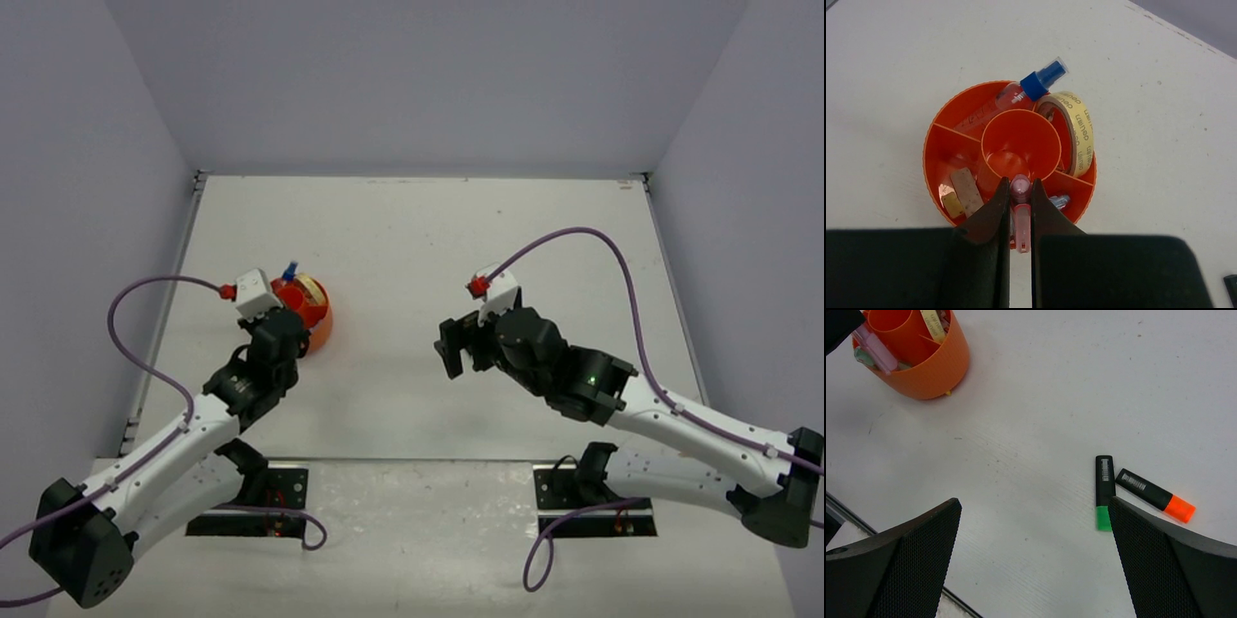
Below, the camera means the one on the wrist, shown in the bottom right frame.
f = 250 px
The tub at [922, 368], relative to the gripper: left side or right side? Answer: left
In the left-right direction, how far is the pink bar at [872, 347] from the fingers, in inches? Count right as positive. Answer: -8
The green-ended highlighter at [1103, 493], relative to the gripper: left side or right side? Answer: right
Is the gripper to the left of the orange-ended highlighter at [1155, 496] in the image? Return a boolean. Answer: True
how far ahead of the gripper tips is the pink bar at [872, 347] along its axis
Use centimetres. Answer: 24
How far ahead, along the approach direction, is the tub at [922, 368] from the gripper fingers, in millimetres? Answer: 237
